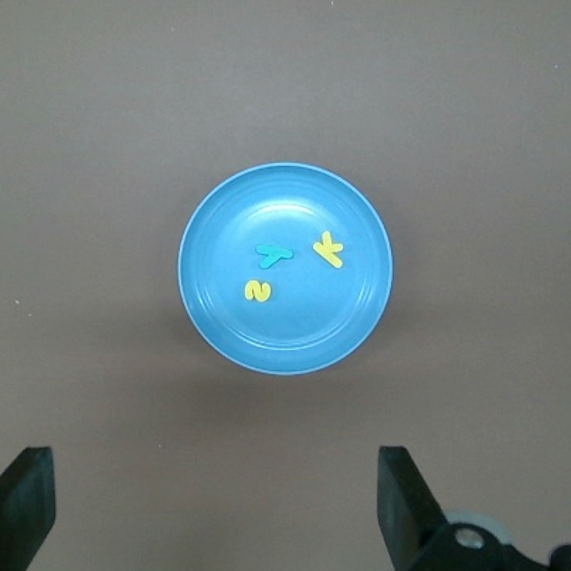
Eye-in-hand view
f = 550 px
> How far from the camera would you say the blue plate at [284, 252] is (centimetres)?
52.2 centimeters
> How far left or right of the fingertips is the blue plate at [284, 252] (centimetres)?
right by 4.0 centimeters
